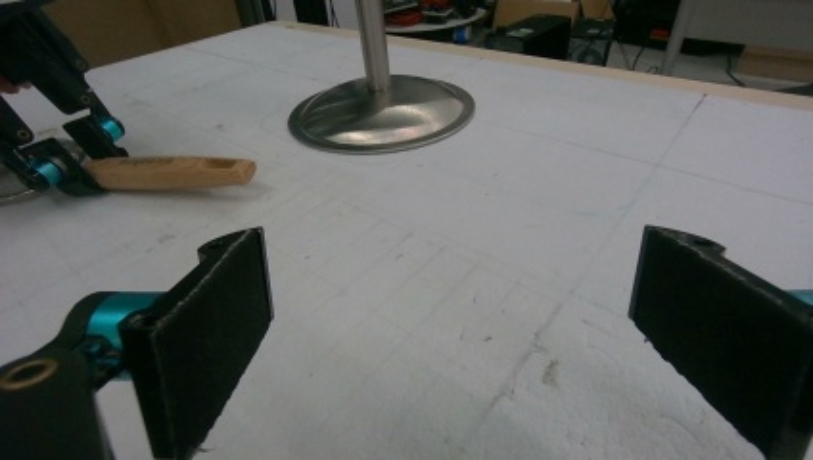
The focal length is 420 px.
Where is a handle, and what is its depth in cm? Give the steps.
Position in the image: (165, 173)
Endpoints: (169, 158), (170, 190)
Span in pixels = √((170 − 169)² + (190 − 158)²) = 32 px
True span ≈ 2.0 cm
Depth = focal length × true span ÷ span in pixels = 420 × 2.0 ÷ 32 = 26.2 cm
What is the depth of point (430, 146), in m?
0.28
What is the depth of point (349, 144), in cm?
28.7
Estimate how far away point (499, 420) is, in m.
0.14
